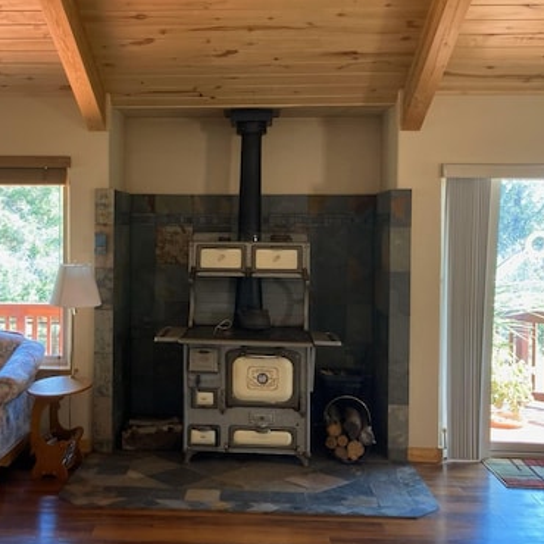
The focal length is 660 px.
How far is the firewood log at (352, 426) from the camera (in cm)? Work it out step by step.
Opposite edges: (353, 407), (353, 440)
Physical size ≈ 20.8 cm
Size in pixels = 440 − 407 = 33 px
Depth = focal length × physical size ÷ size in pixels = 660 × 20.8 ÷ 33 = 416.0 cm
